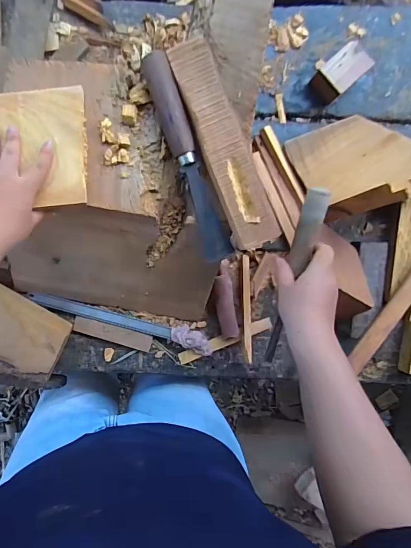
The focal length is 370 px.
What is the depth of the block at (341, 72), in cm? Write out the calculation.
Endpoints: (313, 93), (364, 50)
Actual size ~ 11.1 cm
Size in the image = sqrt((364 - 313)**2 + (93 - 50)**2) = 67 px
Distance from the camera = focal length * actual size / size in the image = 370 * 11.1 / 67 = 61.3 cm
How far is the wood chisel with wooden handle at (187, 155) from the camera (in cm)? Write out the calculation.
Endpoints: (150, 52), (222, 260)
Actual size ~ 27.9 cm
Size in the image = sqrt((222 - 150)**2 + (260 - 52)**2) = 220 px
Distance from the camera = focal length * actual size / size in the image = 370 * 27.9 / 220 = 46.9 cm
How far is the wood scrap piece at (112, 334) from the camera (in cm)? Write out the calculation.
Endpoints: (73, 323), (151, 345)
Actual size ~ 13.9 cm
Size in the image = sqrt((151 - 73)**2 + (345 - 323)**2) = 81 px
Distance from the camera = focal length * actual size / size in the image = 370 * 13.9 / 81 = 63.5 cm
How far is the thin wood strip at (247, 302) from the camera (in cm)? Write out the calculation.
Endpoints: (245, 254), (248, 363)
Actual size ~ 18.4 cm
Size in the image = sqrt((248 - 245)**2 + (363 - 254)**2) = 109 px
Distance from the camera = focal length * actual size / size in the image = 370 * 18.4 / 109 = 62.5 cm
